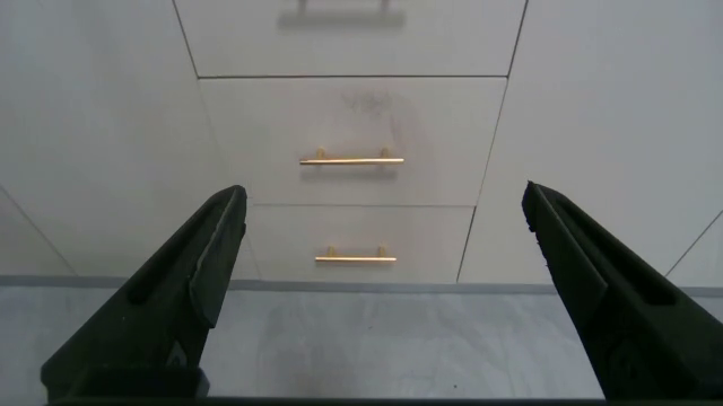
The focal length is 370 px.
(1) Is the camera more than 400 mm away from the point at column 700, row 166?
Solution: Yep
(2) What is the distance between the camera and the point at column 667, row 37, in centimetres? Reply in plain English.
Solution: Relative to the camera, the point at column 667, row 37 sits at a depth of 44 cm.
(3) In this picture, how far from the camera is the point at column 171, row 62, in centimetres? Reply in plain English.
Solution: The point at column 171, row 62 has a depth from the camera of 47 cm.
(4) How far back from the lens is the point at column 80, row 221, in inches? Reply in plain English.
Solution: From the lens, the point at column 80, row 221 is about 26 in away.
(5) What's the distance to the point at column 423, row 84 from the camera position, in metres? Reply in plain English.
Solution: The range from the camera to the point at column 423, row 84 is 0.49 m.
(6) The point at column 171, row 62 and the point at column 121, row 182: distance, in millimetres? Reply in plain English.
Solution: Taking depth into account, the point at column 171, row 62 and the point at column 121, row 182 are 244 mm apart.
